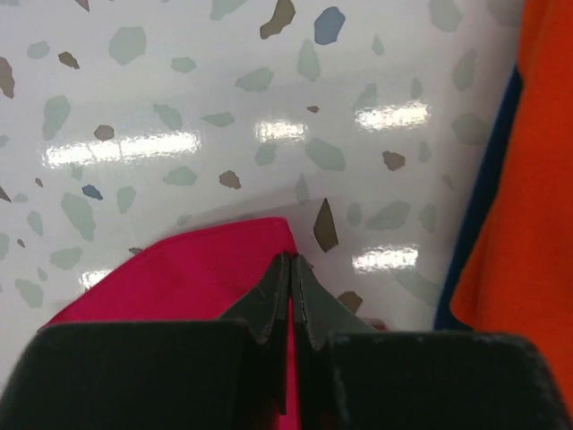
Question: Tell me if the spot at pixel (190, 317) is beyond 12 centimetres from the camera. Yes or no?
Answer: Yes.

